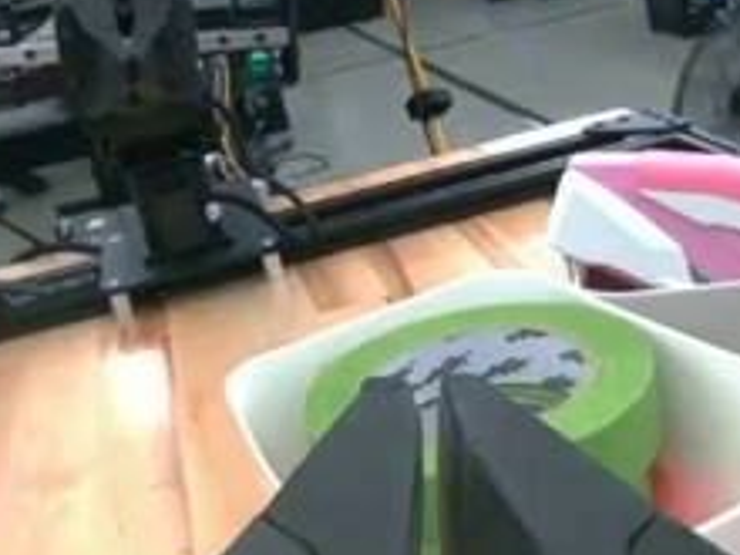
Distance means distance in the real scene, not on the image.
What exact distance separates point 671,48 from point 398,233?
4.048 metres

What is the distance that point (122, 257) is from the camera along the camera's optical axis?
2.527 feet

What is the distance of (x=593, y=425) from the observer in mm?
332

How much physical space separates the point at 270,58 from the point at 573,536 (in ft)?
1.842

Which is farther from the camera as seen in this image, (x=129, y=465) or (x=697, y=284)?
(x=129, y=465)

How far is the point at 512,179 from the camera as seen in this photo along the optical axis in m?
0.798

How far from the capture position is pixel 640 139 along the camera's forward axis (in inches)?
32.32

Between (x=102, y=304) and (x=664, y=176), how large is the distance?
440 mm

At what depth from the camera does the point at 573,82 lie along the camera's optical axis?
4.395 metres

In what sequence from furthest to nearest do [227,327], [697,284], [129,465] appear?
[227,327], [129,465], [697,284]

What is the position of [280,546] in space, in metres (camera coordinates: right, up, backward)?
(-0.006, -0.017, -0.070)

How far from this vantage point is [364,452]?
86 mm

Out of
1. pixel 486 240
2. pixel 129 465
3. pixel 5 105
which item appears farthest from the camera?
pixel 486 240

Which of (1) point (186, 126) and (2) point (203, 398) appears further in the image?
(1) point (186, 126)

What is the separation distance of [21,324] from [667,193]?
47.7cm

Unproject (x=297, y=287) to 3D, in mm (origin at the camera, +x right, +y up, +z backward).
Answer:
(-49, -6, -728)

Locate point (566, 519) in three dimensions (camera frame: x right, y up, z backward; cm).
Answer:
(1.3, -1.6, -7.5)

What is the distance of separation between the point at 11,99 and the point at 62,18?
0.217 ft

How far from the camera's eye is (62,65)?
55.3 centimetres

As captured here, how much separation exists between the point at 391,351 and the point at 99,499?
18.7 centimetres

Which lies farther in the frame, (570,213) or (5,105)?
(5,105)

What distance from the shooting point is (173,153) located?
2.402 feet

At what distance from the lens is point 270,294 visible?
724mm
